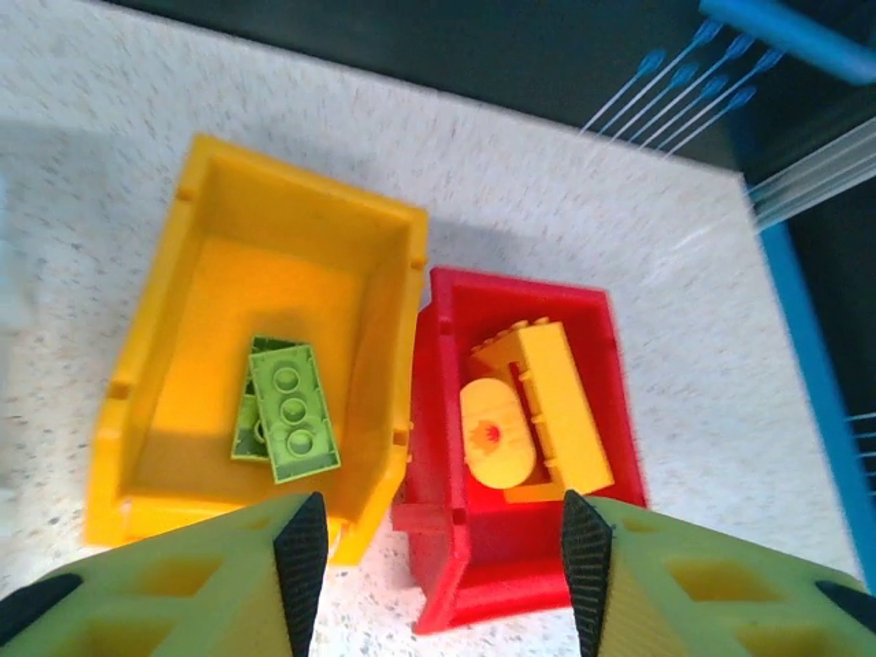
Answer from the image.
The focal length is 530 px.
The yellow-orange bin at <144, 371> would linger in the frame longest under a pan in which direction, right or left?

left

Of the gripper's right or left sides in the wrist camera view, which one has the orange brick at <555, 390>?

right

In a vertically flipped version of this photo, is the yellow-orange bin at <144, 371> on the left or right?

left

